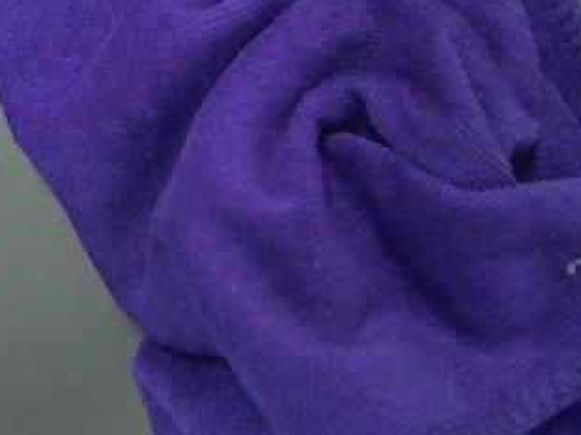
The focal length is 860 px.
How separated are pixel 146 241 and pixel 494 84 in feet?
0.26

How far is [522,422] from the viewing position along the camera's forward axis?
0.17 meters

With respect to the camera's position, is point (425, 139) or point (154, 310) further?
point (154, 310)

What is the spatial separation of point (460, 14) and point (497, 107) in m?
0.02

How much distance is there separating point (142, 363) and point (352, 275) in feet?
0.18

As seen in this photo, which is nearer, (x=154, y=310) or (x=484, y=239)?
(x=484, y=239)

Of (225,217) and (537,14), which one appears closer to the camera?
(225,217)

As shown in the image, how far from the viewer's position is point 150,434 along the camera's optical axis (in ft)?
0.70

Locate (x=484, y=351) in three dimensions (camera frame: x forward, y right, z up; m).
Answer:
(0.178, 0.039, -0.027)

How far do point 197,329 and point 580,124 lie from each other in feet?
0.31

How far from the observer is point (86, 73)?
188mm

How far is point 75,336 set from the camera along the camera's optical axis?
21.2 centimetres

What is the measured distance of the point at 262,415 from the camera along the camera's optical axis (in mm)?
180

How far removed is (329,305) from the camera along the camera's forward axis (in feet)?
0.54

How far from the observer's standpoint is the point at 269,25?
178mm

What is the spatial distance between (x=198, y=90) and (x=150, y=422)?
0.08m

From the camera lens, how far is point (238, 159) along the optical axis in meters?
0.17

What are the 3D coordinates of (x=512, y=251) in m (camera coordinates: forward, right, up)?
(0.169, 0.043, -0.006)

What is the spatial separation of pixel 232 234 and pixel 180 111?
34 millimetres

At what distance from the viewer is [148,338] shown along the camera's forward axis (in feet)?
0.64

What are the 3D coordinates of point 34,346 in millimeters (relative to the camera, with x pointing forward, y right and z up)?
(214, -63, -31)
